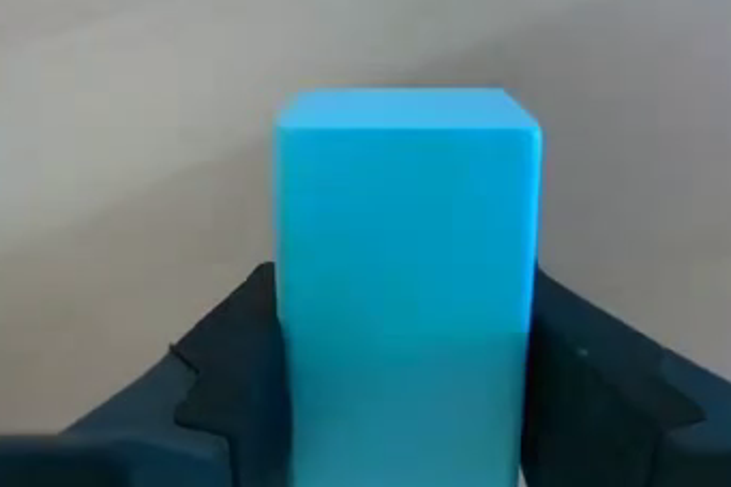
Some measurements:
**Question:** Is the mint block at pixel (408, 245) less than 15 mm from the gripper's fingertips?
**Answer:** Nope.

